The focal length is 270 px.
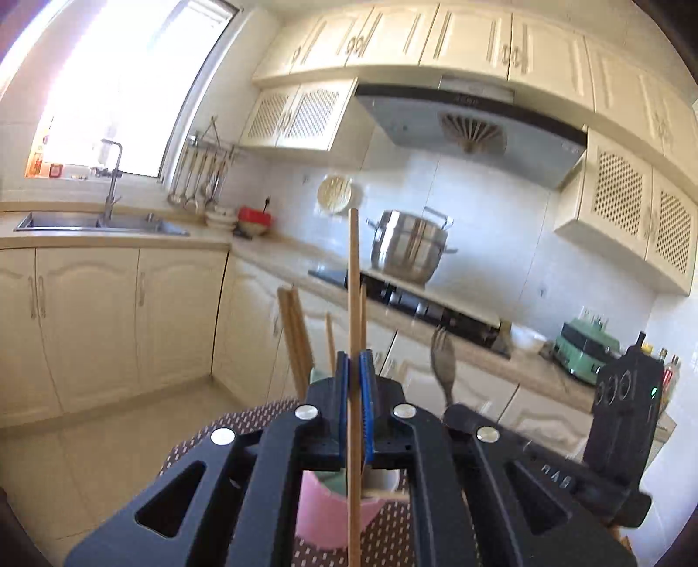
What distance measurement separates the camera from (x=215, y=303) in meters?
1.147

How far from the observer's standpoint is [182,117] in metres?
1.092

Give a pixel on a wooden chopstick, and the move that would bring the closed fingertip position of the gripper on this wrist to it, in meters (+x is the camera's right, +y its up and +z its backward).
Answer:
(354, 279), offset (0.002, 0.041, -0.018)

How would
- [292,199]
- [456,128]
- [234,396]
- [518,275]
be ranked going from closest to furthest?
[456,128] → [518,275] → [234,396] → [292,199]

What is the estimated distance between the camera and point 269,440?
6.6 centimetres

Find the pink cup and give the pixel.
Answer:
[323,510]

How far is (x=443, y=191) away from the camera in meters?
1.233

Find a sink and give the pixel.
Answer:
(87, 223)

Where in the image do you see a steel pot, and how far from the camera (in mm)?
(410,249), 972 mm

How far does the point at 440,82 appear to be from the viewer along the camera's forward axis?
823mm

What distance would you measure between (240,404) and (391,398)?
4.406ft

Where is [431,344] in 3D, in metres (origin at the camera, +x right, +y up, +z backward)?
(0.230, -0.152, -0.741)

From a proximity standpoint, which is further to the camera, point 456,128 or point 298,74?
point 298,74

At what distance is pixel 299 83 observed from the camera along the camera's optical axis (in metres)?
1.215

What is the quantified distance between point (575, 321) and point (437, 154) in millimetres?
1048

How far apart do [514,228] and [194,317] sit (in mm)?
1539

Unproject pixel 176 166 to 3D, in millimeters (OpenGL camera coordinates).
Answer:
(-997, 714, -1167)

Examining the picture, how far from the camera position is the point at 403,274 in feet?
3.278

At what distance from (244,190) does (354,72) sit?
3.529ft

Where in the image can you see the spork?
(443, 362)

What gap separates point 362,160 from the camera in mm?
1404

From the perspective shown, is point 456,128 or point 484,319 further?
point 456,128
